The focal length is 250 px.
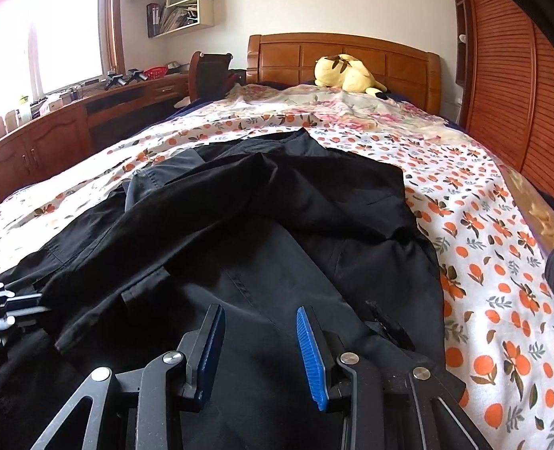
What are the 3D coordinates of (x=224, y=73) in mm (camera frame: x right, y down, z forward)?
(-304, -961, 1327)

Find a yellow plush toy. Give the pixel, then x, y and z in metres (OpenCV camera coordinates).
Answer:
(345, 73), at (0.426, -0.913, 1.249)

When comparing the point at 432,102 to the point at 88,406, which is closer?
the point at 88,406

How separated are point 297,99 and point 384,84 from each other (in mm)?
660

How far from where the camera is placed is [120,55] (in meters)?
1.283

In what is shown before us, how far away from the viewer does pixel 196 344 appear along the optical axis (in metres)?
0.079

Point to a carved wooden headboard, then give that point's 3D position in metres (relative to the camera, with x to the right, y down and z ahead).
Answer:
[381,61], at (0.718, -1.104, 1.289)

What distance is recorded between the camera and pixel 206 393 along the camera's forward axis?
0.065 metres

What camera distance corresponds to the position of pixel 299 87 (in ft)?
4.374

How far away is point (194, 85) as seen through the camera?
3.592ft

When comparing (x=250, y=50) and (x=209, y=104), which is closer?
(x=209, y=104)

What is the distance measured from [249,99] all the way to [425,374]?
143.1 cm

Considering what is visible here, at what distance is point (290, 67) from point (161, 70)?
940 mm

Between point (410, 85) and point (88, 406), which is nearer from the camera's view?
point (88, 406)

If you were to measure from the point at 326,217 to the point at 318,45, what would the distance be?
67.56 inches

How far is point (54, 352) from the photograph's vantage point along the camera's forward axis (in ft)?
0.369

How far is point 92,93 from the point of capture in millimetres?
1139

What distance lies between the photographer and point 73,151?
0.887 m

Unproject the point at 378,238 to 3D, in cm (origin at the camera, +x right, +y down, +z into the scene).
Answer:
(9.9, 1.2, 23.0)
